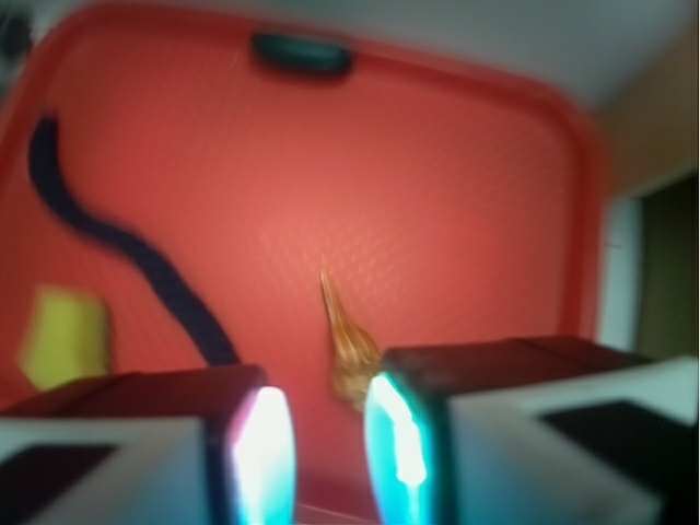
Prompt: What's the depth of the point at (339, 198) in this frame, in inches? Digits only.
Response: 8.7

Prompt: Could you estimate how far the point at (242, 233) is from the camera, in inches? Digits only.
Response: 8.4

Prompt: Need depth of the point at (293, 275) from the camera. Answer in inches. Digits only.
Response: 8.3

Prompt: Kindly provide the distance between the point at (314, 445) and the point at (380, 155). Answer in inches. Digits only.
Response: 6.9

Prompt: Quick check: how far is the point at (242, 233) from the point at (292, 258), in inches? Digits only.
Response: 1.3

